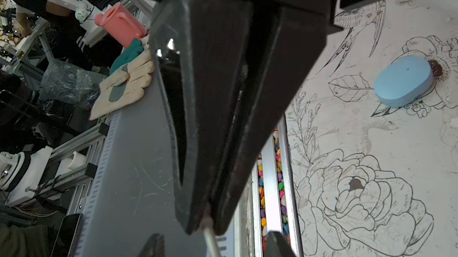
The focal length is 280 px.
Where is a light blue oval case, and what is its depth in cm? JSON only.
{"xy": [404, 79], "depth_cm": 30.9}
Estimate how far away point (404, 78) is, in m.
0.310
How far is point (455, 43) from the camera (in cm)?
31.7
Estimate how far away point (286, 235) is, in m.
0.332
